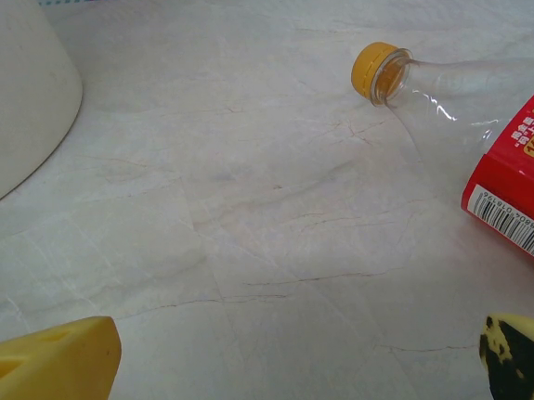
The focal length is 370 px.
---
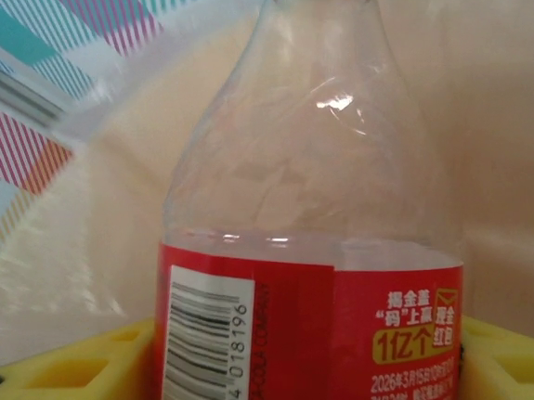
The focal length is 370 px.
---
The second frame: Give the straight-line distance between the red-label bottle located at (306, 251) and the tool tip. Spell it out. four centimetres
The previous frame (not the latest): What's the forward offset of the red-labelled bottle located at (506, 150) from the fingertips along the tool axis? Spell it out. six centimetres
